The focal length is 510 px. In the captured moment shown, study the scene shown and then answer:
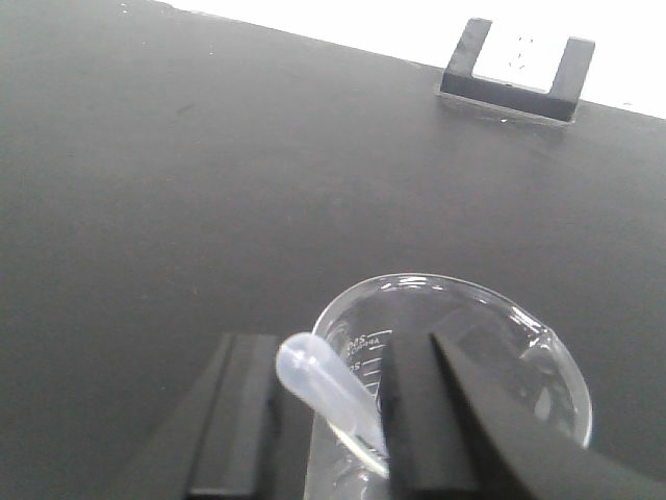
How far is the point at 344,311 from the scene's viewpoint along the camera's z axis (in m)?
0.161

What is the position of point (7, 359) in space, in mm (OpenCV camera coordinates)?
(-150, 58, 238)

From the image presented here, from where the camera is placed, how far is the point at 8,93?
1.554ft

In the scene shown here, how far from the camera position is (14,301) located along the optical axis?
0.268m

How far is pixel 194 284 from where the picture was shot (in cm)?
29.5

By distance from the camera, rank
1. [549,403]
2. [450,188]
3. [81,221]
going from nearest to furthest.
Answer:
1. [549,403]
2. [81,221]
3. [450,188]

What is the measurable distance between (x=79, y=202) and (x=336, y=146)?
0.714ft

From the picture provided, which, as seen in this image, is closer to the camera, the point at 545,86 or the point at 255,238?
the point at 255,238

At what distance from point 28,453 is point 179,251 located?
140 millimetres

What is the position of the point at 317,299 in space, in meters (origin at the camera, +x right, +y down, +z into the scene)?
(-0.009, 0.037, 0.294)

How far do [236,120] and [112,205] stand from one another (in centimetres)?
17.4

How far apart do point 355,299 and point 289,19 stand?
65.9cm

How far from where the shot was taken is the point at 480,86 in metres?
0.580

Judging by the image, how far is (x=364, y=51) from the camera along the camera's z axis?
0.702m

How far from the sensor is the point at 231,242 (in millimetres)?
331

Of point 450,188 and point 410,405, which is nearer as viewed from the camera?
point 410,405

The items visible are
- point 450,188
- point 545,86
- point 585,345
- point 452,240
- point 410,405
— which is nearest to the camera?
point 410,405

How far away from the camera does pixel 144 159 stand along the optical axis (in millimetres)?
405

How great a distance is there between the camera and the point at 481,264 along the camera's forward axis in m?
0.341

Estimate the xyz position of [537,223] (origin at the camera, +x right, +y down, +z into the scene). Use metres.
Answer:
(0.155, -0.008, 0.392)

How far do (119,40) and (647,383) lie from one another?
648mm

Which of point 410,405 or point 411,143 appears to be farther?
point 411,143
